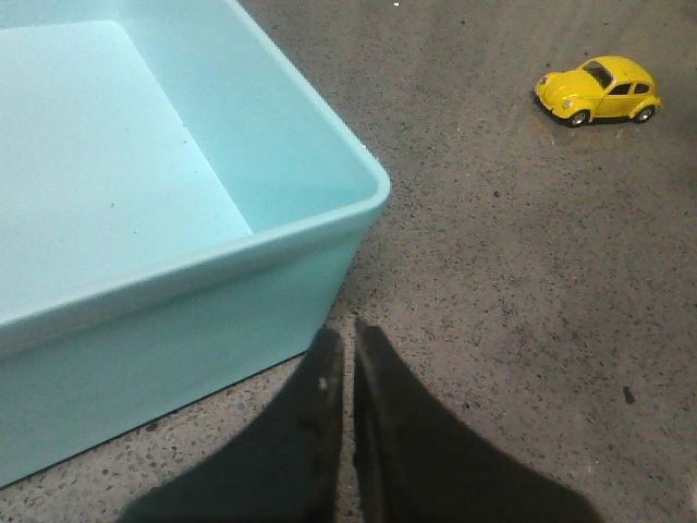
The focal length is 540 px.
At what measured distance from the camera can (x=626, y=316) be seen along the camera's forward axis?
0.30 meters

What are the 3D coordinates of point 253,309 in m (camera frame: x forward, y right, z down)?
(0.176, -0.032, 0.023)

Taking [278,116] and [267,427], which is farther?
[278,116]

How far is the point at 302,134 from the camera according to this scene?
20.6cm

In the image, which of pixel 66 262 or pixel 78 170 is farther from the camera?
pixel 78 170

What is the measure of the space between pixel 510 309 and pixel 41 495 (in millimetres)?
222

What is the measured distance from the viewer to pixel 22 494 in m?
0.18

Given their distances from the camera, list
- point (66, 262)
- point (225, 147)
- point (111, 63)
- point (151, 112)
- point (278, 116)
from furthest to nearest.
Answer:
1. point (111, 63)
2. point (151, 112)
3. point (225, 147)
4. point (66, 262)
5. point (278, 116)

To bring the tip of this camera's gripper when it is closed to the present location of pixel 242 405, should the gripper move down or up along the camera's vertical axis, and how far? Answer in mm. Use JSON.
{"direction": "down", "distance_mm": 35}

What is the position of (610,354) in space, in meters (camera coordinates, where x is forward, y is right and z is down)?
(0.279, 0.135, 0.059)

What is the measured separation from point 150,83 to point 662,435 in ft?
1.12

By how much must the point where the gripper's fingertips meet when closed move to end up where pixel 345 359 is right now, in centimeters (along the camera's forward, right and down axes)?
(-2.0, 0.0, -1.2)

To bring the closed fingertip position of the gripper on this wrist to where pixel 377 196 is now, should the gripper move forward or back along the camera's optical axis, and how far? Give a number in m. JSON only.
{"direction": "forward", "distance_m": 0.054}

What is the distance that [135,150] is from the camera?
0.30 metres

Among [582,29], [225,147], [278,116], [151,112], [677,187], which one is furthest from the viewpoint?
[582,29]

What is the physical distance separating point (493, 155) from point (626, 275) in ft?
0.38

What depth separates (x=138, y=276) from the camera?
13.4 centimetres

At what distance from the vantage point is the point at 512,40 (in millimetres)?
508

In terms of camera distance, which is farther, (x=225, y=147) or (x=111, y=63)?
(x=111, y=63)

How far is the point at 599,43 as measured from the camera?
21.34 inches

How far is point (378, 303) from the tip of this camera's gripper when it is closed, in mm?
156

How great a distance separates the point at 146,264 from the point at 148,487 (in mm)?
101

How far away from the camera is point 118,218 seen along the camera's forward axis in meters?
0.27

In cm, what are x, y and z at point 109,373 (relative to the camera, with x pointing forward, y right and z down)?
(15.7, -7.0, 3.9)

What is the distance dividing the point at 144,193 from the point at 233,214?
0.05m

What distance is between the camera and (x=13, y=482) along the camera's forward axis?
18.7 centimetres

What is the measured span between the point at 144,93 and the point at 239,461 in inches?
12.47
